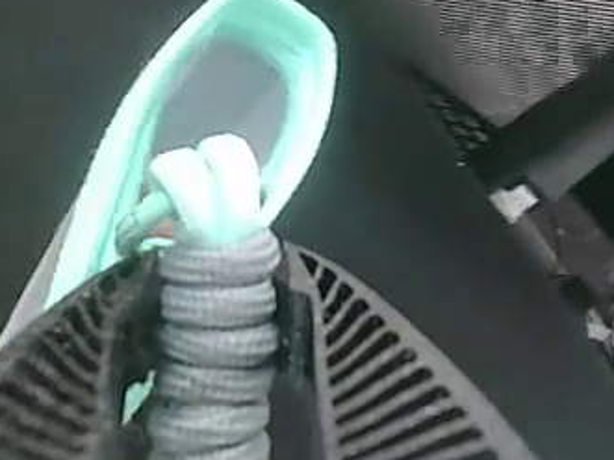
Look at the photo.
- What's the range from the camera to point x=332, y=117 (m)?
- 0.502 meters.
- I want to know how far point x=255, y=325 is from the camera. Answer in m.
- 0.127 meters.
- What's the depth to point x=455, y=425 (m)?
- 0.096 meters.
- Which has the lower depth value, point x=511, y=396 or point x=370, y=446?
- Point x=370, y=446.
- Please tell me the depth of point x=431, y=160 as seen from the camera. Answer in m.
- 0.527 meters.
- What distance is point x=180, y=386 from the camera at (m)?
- 0.124 meters.
